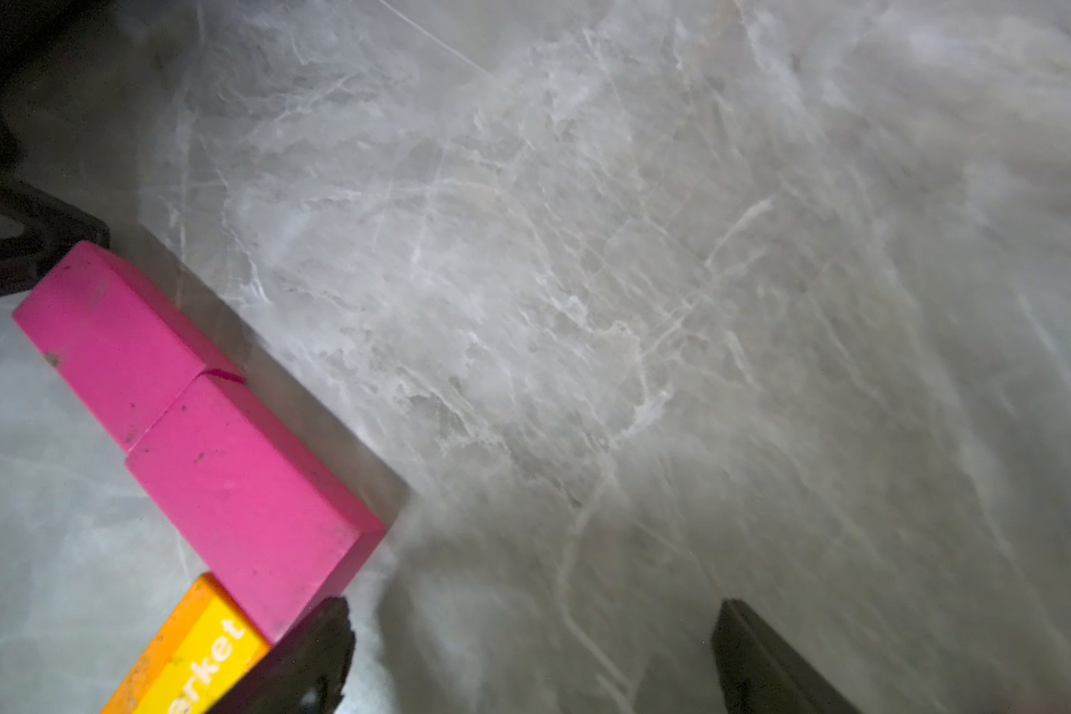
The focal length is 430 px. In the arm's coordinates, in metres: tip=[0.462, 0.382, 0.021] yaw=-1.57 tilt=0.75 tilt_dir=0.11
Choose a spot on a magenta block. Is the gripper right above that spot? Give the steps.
Magenta block: at (210, 430)
Spot straight below the gripper: (538, 617)
Gap right in the image ≈ -0.081 m
Gap up in the image ≈ 0.039 m
Image right, in the arm's axes = (cos(yaw), sin(yaw)) = (cos(-1.57), sin(-1.57)) = (0.001, -1.000)
Image up, in the arm's axes = (-sin(yaw), cos(yaw)) = (1.000, 0.001)
Move = gap right · image right + gap up · image up = -0.081 · (0.001, -1.000) + 0.039 · (1.000, 0.001) = (0.039, 0.081) m
Target = tip + move = (0.462, 0.382) + (0.039, 0.081) = (0.501, 0.463) m
Length of the move = √(0.039² + 0.081²) = 0.090 m
Lined up (within 0.02 m)? 0.090 ≥ 0.02, so no
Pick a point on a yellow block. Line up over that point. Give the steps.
Yellow block: at (185, 681)
Spot straight below the gripper: (538, 617)
Gap right in the image ≈ -0.076 m
Gap up in the image ≈ -0.012 m
Image right, in the arm's axes = (cos(yaw), sin(yaw)) = (cos(-1.57), sin(-1.57)) = (0.001, -1.000)
Image up, in the arm's axes = (-sin(yaw), cos(yaw)) = (1.000, 0.001)
Move = gap right · image right + gap up · image up = -0.076 · (0.001, -1.000) + (-0.012) · (1.000, 0.001) = (-0.012, 0.076) m
Target = tip + move = (0.462, 0.382) + (-0.012, 0.076) = (0.450, 0.458) m
Length of the move = √((-0.012)² + 0.076²) = 0.077 m
Lined up to begin with (within 0.02 m)? 0.077 ≥ 0.02, so no
